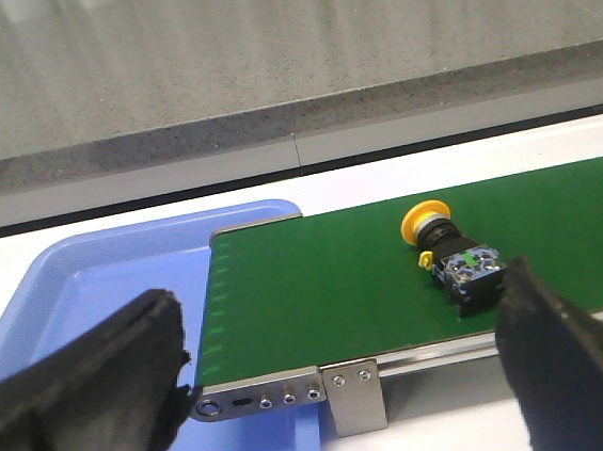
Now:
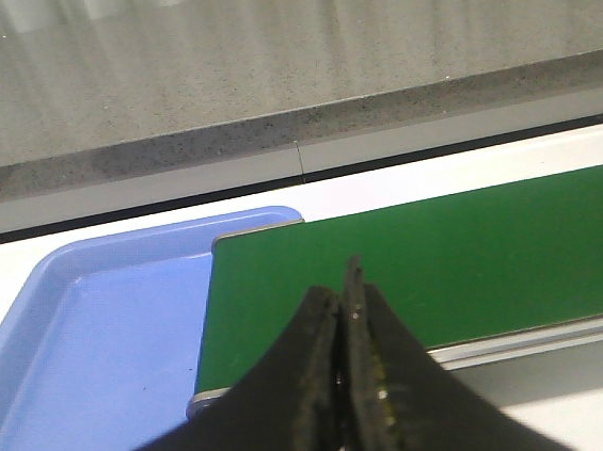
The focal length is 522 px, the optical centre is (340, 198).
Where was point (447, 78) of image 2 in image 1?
[445, 69]
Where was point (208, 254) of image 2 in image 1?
[206, 248]
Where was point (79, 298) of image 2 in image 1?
[78, 291]
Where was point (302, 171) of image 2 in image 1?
[300, 163]
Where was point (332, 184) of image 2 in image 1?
[330, 177]
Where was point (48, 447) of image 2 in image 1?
hidden
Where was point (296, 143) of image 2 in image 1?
[293, 135]
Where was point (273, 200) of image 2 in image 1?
[271, 194]
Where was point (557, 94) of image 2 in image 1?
[555, 85]
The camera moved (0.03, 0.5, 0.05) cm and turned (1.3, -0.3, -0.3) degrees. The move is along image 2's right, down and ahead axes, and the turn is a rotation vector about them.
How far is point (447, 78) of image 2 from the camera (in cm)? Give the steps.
In image 1: (445, 69)
Lens distortion: small
With the camera's turn undone = (445, 69) rotated by (-1.3, 0.3, 0.3) degrees = (448, 82)
Parallax in y = 82 - 78 = 4 px, too small to triangulate
Depth by eye ≈ 57.3 cm
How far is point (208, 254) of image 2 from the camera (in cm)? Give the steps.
In image 1: (206, 248)
Lens distortion: small
With the camera's turn undone = (206, 248) rotated by (-1.3, 0.3, 0.3) degrees = (208, 259)
Parallax in y = 259 - 254 = 5 px, too small to triangulate
Depth by eye ≈ 53.2 cm
